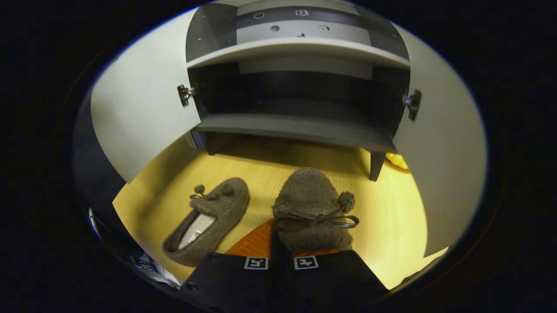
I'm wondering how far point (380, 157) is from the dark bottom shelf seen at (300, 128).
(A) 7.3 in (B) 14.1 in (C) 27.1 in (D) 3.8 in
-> (A) 7.3 in
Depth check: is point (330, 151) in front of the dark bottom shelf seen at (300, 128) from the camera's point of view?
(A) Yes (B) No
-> (B) No
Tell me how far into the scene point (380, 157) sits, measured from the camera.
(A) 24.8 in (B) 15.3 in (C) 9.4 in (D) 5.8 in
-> (C) 9.4 in
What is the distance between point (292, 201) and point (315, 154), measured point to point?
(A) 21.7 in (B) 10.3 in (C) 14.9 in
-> (B) 10.3 in
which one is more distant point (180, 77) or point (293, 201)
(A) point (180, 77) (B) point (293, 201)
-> (A) point (180, 77)
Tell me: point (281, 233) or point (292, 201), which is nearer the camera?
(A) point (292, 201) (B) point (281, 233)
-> (B) point (281, 233)
